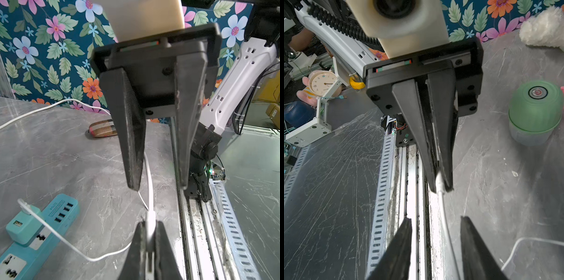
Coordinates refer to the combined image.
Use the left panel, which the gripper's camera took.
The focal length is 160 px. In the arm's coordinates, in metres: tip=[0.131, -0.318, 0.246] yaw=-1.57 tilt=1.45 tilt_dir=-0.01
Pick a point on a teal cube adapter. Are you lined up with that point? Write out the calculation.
Teal cube adapter: pixel (21, 227)
Where the gripper would land, going straight down: (153, 229)
Gap right in the picture ≈ -0.178 m
Gap up in the picture ≈ 0.075 m
Picture right, in the arm's axes = (cos(yaw), sin(yaw)) = (cos(-1.57), sin(-1.57)) = (0.001, -1.000)
Picture up, in the arm's axes = (-sin(yaw), cos(yaw)) = (1.000, 0.001)
Move = gap right × picture right + gap up × picture up = -0.178 × (0.001, -1.000) + 0.075 × (1.000, 0.001) = (0.075, 0.178) m
New position = tip + move = (0.131, -0.318) + (0.075, 0.178) = (0.206, -0.140) m
Length of the move = √(0.075² + 0.178²) = 0.193 m
Lined up (within 0.02 m)? 0.193 ≥ 0.02, so no
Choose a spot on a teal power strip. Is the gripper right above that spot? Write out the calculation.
Teal power strip: pixel (43, 232)
Where the gripper would land, going straight down: (153, 229)
Gap right in the picture ≈ -0.167 m
Gap up in the picture ≈ 0.090 m
Picture right, in the arm's axes = (cos(yaw), sin(yaw)) = (cos(-1.57), sin(-1.57)) = (0.001, -1.000)
Picture up, in the arm's axes = (-sin(yaw), cos(yaw)) = (1.000, 0.001)
Move = gap right × picture right + gap up × picture up = -0.167 × (0.001, -1.000) + 0.090 × (1.000, 0.001) = (0.090, 0.167) m
New position = tip + move = (0.131, -0.318) + (0.090, 0.167) = (0.221, -0.151) m
Length of the move = √(0.090² + 0.167²) = 0.190 m
Lined up (within 0.02 m)? 0.190 ≥ 0.02, so no
